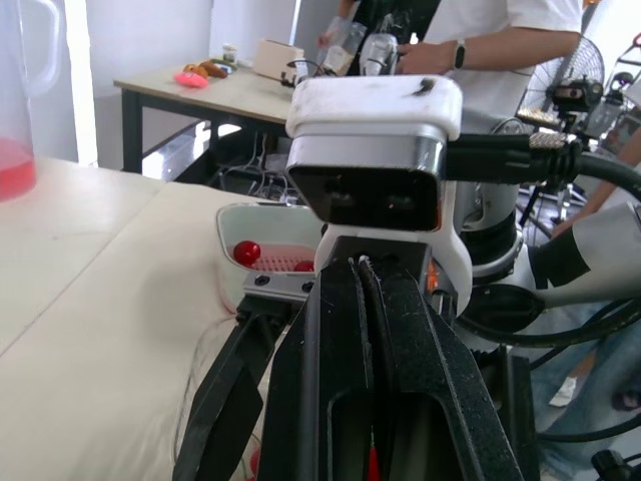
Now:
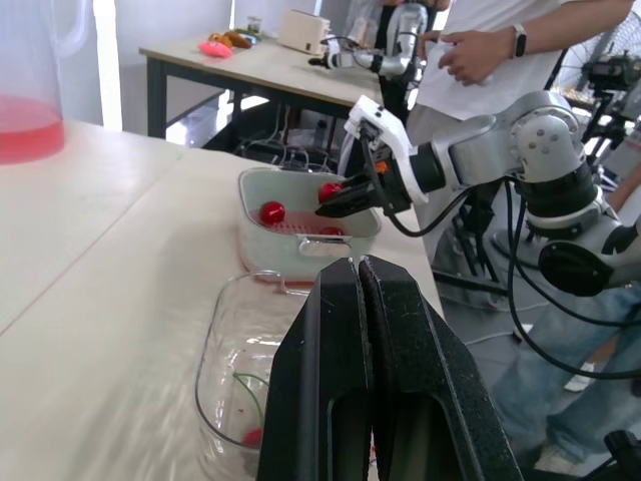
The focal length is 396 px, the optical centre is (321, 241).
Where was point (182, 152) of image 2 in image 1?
[159, 187]
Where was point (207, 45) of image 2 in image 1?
[183, 76]
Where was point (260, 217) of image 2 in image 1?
[238, 258]
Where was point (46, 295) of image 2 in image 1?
[15, 347]
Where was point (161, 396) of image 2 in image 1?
[139, 452]
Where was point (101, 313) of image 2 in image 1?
[75, 363]
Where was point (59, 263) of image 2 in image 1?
[30, 310]
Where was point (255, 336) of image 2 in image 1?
hidden
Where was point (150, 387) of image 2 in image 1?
[128, 442]
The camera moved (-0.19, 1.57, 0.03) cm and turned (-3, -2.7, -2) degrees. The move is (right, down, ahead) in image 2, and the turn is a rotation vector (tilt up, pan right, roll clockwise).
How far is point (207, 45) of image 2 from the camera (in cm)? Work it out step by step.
Match in image 1: (183, 76)
Lens distortion: small
Corrected for the turn = (183, 76) rotated by (3, 2.7, 2) degrees = (207, 49)
Parallax in y = 49 - 45 = 4 px, too small to triangulate
Estimated depth ≈ 124.1 cm
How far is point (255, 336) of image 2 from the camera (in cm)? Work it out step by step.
Match in image 1: hidden, so can't triangulate
Estimated depth ≈ 34.7 cm
